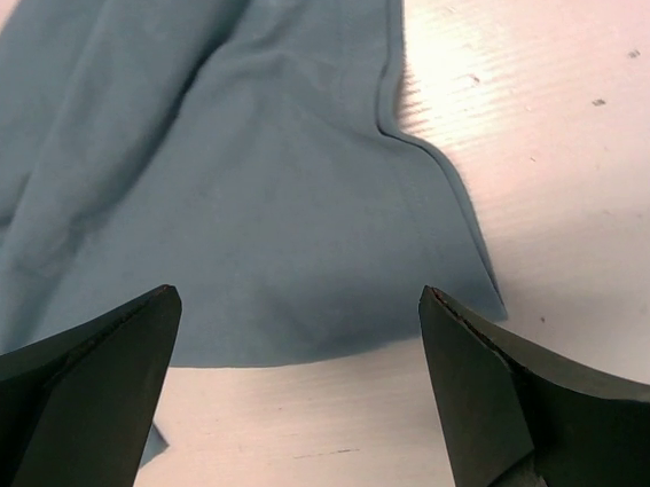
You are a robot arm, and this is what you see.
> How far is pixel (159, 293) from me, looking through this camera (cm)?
13 cm
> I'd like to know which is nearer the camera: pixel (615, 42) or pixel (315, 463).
pixel (615, 42)
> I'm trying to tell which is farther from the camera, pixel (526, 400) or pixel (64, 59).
pixel (64, 59)
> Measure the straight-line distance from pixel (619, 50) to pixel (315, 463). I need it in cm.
25 cm
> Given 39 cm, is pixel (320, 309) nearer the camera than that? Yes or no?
yes
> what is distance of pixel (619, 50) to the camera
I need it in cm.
19 cm
